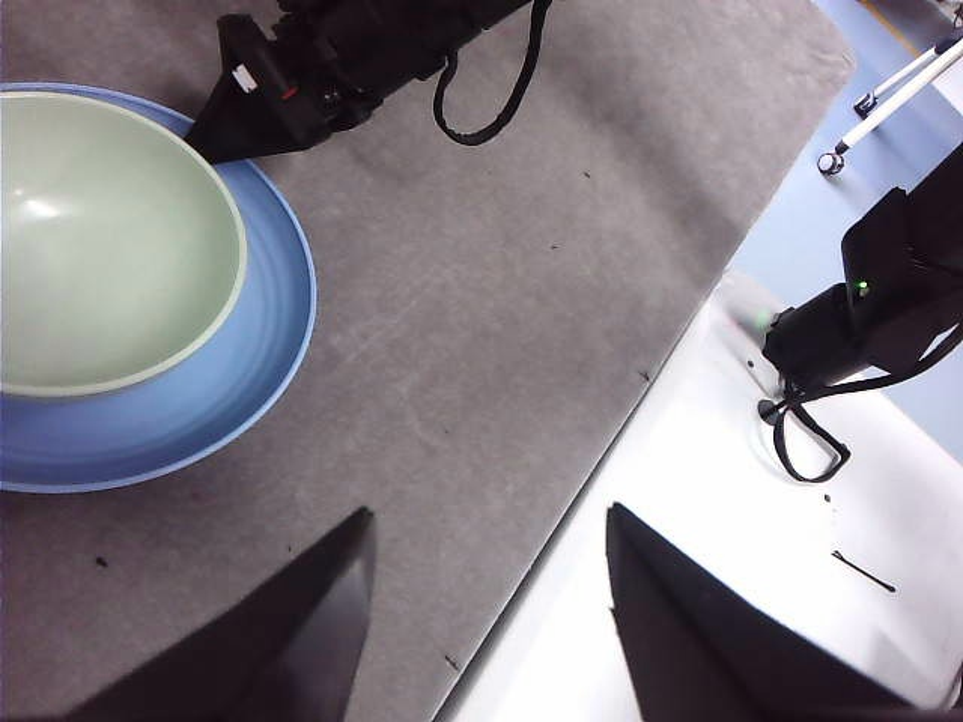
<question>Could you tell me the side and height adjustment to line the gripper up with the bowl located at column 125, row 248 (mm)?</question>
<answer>Left by 175 millimetres, up by 7 millimetres.</answer>
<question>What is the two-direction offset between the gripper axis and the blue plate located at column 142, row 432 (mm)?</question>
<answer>Left by 153 millimetres, down by 62 millimetres.</answer>
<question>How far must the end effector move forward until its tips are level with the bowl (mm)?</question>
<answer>Roughly 219 millimetres.</answer>
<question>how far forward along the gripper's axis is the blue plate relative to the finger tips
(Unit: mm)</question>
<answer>Roughly 163 millimetres.</answer>
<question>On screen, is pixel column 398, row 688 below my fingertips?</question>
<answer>Yes.</answer>
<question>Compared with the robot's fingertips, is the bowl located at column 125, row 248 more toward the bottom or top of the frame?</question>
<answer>Top.</answer>
